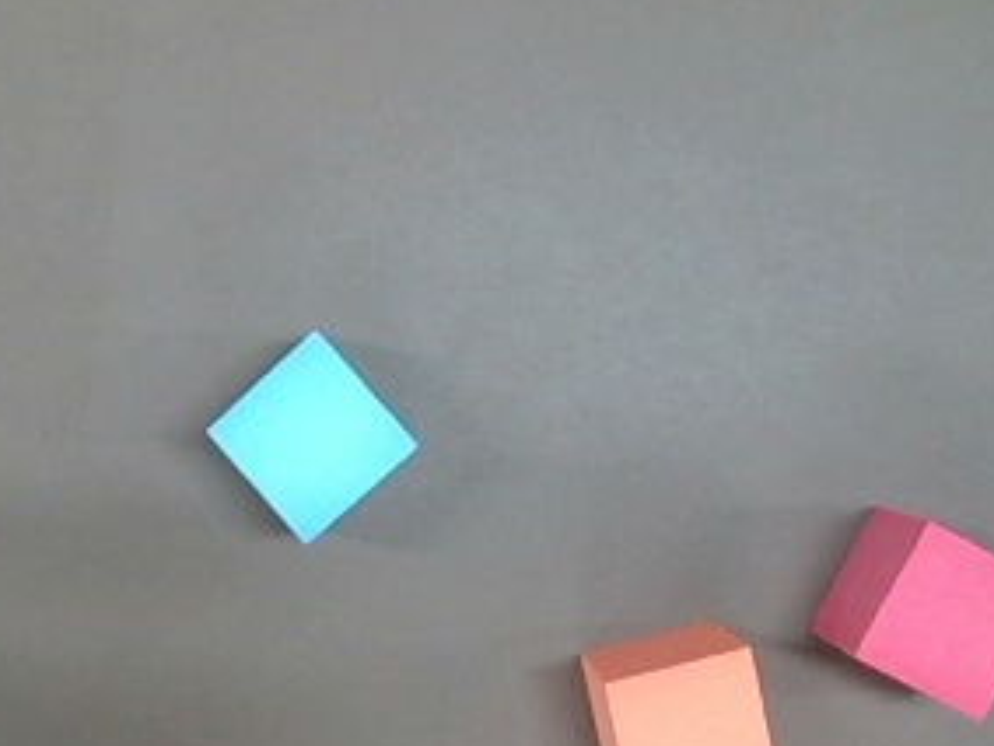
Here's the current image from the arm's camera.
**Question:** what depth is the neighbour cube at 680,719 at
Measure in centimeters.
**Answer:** 54.1 cm

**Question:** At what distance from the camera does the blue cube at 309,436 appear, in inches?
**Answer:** 20.8 in

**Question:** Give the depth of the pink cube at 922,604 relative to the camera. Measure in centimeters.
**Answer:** 53.9 cm

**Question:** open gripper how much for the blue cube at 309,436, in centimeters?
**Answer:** 5.7 cm

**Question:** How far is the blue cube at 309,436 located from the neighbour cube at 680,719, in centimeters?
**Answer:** 18.6 cm

